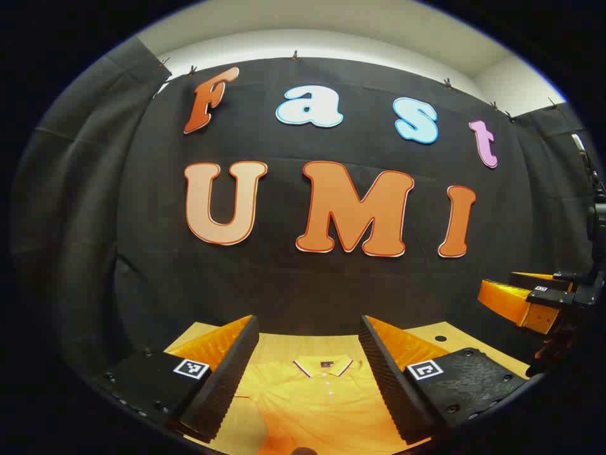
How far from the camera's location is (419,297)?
60.0 centimetres

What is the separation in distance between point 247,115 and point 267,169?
0.835ft

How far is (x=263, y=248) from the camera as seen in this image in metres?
0.643

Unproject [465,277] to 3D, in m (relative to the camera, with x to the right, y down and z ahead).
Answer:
(0.652, 0.223, 0.595)

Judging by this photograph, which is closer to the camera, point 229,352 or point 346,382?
point 229,352

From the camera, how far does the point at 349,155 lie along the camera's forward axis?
58.6cm

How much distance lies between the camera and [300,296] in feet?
2.138

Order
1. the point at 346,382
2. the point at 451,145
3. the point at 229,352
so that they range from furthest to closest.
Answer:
the point at 451,145, the point at 346,382, the point at 229,352

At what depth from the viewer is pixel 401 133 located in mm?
570

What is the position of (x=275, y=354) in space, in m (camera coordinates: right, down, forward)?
(-0.083, 0.411, 0.471)

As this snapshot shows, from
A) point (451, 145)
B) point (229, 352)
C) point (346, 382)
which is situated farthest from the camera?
point (451, 145)

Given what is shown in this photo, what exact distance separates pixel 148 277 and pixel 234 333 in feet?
2.373

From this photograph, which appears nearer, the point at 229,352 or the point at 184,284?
the point at 229,352

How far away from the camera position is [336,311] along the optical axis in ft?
2.128

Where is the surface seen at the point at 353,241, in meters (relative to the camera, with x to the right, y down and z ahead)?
(0.157, 0.047, 0.607)

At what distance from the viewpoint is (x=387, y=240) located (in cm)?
60.1

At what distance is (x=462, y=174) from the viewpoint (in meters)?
0.563

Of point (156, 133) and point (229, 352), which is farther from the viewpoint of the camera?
point (156, 133)

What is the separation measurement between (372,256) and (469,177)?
1.756 feet

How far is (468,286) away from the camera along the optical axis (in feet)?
1.955

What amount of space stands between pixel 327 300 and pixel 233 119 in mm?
793

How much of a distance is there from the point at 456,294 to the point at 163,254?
3.736 feet

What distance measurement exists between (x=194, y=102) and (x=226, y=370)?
947mm
